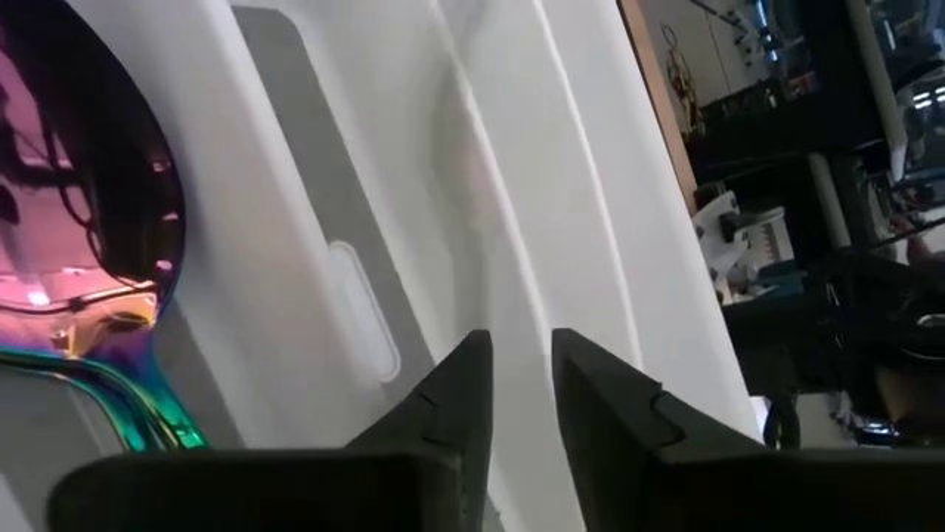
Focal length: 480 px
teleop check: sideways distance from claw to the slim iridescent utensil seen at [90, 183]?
left: 8 centimeters
